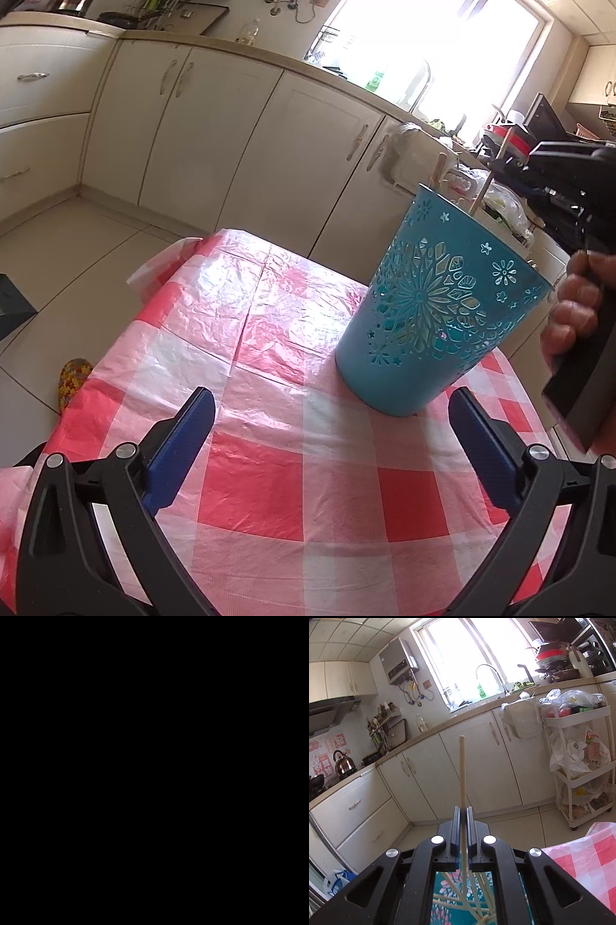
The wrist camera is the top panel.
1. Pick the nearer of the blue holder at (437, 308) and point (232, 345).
the blue holder at (437, 308)
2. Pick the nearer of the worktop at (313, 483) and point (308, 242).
the worktop at (313, 483)
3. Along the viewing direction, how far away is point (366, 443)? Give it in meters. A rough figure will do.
about 0.19 meters
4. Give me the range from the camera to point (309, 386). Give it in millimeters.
about 212 millimeters
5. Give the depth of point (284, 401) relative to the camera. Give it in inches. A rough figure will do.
about 8 inches
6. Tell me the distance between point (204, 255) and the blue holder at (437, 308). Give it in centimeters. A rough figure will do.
about 22 centimeters
